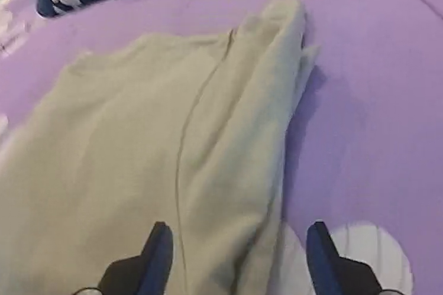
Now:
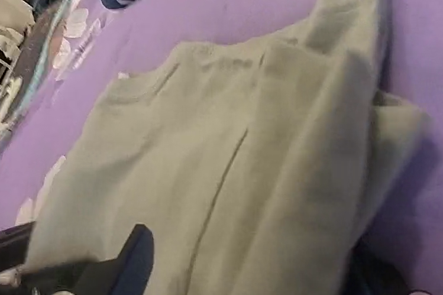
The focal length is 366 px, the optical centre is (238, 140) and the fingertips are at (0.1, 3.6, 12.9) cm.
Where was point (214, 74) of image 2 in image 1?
[178, 51]
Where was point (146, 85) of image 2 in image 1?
[114, 58]
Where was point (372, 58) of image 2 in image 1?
[298, 50]
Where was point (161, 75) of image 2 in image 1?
[129, 52]
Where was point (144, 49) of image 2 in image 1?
[103, 39]
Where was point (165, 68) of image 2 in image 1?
[133, 48]
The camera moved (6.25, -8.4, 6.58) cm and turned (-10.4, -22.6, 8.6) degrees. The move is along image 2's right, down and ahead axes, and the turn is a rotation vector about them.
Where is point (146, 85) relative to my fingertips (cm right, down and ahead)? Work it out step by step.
Match in image 1: (114, 58)
Lens distortion: small
Without the rotation = (114, 58) rotated by (10.4, 22.6, -8.6) degrees = (244, 0)
Shift in x = 244 - 146 = 98 px
Pixels from centre = 244 - 238 = 6 px
Depth = (focal length × move right - pixels from centre × move ahead) / shift = (366 × 6.25 - 6 × 6.58) / 98 = (2287.5 - 39.48) / 98 = 2248.02 / 98 = 22.9 cm
Right of the camera ≈ -6.0 cm
Down from the camera ≈ -3.5 cm
From the fingertips = (right, down, depth) - fingertips = (-6.0, -3.5, 22.9) - (0.1, 3.6, 12.9) = (-6.1, -7.1, 10.0) cm
Between the fingers? no
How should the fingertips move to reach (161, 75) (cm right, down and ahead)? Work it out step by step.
Match in image 1: (129, 52)
Lens distortion: small
Without the rotation = (129, 52) rotated by (10.4, 22.6, -8.6) degrees = (257, -10)
Shift in x = 257 - 161 = 96 px
Pixels from centre = 257 - 238 = 19 px
Depth = (focal length × move right - pixels from centre × move ahead) / shift = (366 × 6.25 - 19 × 6.58) / 96 = (2287.5 - 125.02) / 96 = 2162.48 / 96 = 22.5 cm
Right of the camera ≈ -4.9 cm
Down from the camera ≈ -4.1 cm
From the fingertips = (right, down, depth) - fingertips = (-4.9, -4.1, 22.5) - (0.1, 3.6, 12.9) = (-5.0, -7.7, 9.6) cm
Between the fingers? no
